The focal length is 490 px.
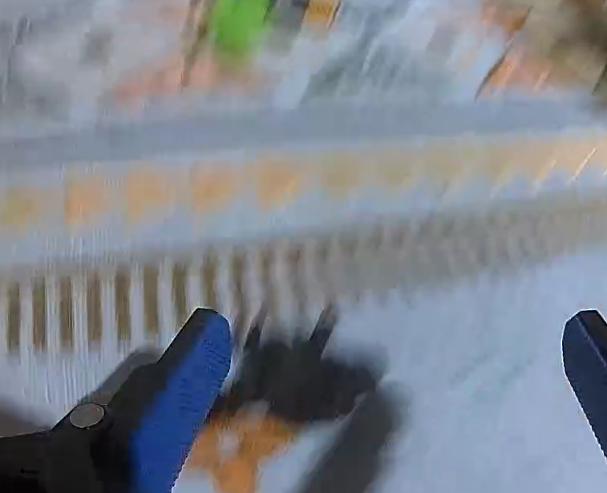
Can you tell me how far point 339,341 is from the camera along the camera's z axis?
0.548 ft

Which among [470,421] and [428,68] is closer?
[470,421]

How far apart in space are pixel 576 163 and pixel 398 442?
17.6 cm

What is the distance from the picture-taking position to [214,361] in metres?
0.109

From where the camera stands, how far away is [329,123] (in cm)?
21.7

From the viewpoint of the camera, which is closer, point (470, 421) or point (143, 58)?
point (470, 421)

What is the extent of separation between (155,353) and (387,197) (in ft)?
0.361

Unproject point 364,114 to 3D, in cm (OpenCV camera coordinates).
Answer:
(2.8, -6.2, 22.3)

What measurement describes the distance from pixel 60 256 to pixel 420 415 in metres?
0.138

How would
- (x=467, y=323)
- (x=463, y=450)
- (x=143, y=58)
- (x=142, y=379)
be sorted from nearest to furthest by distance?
(x=142, y=379) → (x=463, y=450) → (x=467, y=323) → (x=143, y=58)

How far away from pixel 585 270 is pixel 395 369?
103 mm

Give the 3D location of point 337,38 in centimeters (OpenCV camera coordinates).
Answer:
(1.6, -11.2, 25.1)

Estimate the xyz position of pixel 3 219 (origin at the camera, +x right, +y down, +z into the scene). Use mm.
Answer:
(-119, -6, 169)

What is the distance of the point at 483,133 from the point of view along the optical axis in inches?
9.02

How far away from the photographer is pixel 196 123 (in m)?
0.206

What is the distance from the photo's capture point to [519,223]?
0.204 meters

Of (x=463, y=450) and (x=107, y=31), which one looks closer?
(x=463, y=450)

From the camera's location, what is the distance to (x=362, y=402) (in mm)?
157

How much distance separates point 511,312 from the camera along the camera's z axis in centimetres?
18.0

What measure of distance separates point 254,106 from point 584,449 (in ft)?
0.653

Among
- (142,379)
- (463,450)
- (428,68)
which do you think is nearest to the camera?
(142,379)

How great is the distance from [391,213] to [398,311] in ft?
0.141

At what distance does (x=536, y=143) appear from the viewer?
0.762 ft
